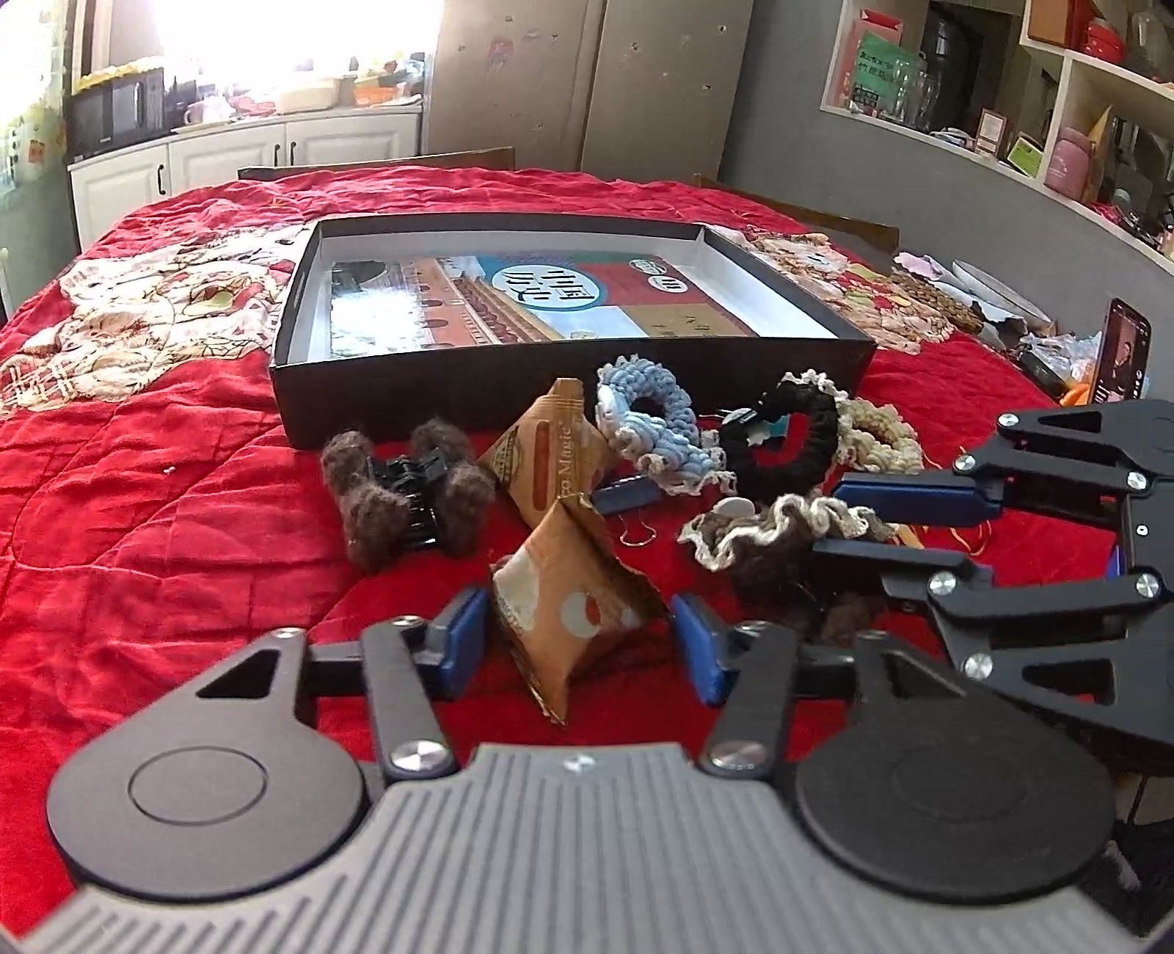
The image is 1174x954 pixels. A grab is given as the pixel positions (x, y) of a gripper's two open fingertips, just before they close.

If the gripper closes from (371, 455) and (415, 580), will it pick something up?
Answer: Yes

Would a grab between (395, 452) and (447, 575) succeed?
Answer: Yes

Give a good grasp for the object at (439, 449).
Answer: [[389, 456], [434, 573]]

